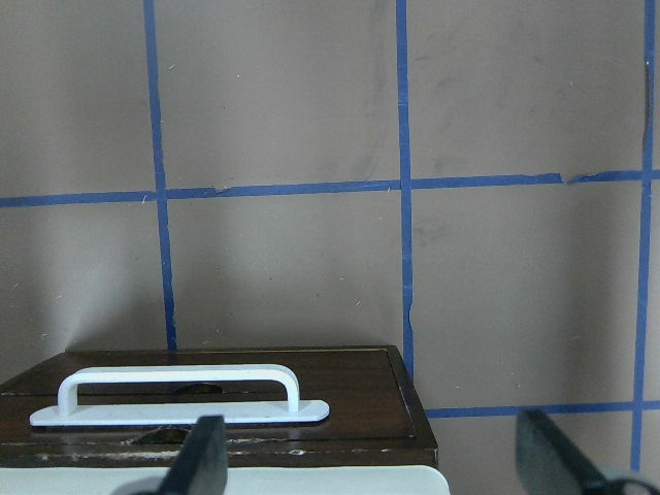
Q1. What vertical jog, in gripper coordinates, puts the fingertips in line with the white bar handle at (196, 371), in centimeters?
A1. The gripper should go 4.3cm down.

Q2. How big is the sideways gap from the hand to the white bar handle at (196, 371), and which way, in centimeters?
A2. Should be 10.7cm to the left.

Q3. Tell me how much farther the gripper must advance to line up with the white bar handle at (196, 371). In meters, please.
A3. Around 0.168m to go.

